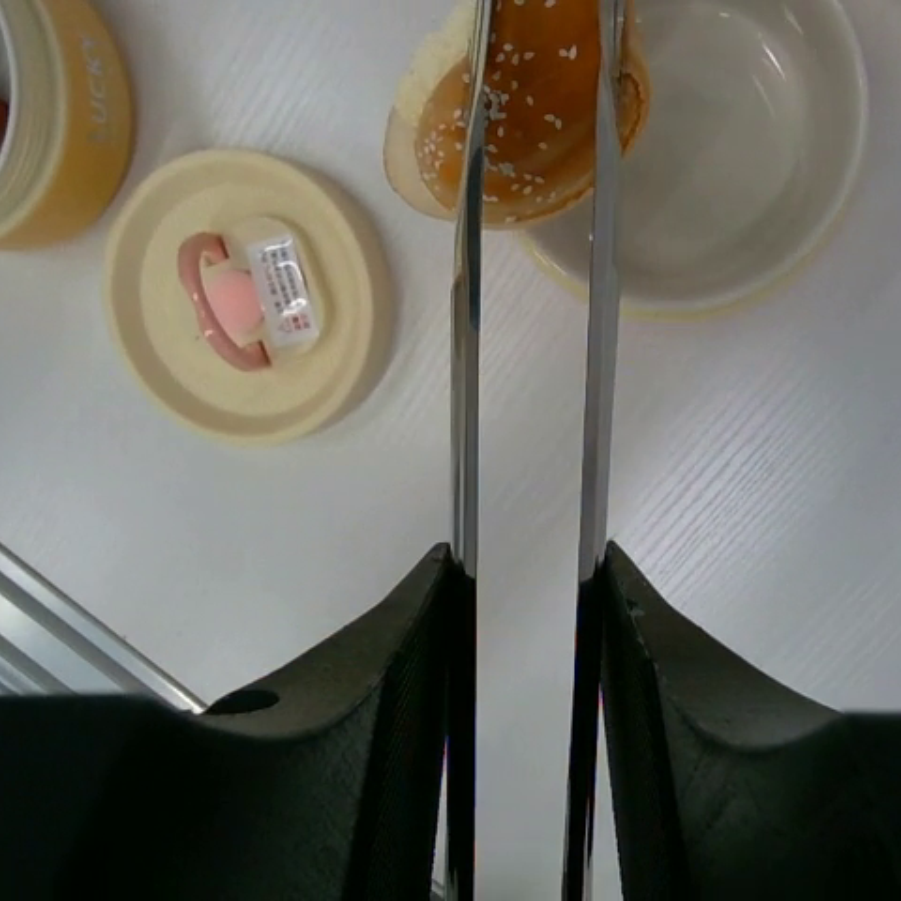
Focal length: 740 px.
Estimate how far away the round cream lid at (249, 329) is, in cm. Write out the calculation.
Actual span ≈ 11.1 cm
Edge pixels: (249, 152), (249, 442)
Span in pixels = 442 − 152 = 290 px
Distance = focal length × actual span / span in pixels = 740 × 11.1 / 290 = 28.3 cm
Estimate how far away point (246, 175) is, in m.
0.277
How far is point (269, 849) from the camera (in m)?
0.048
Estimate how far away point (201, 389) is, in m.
0.302
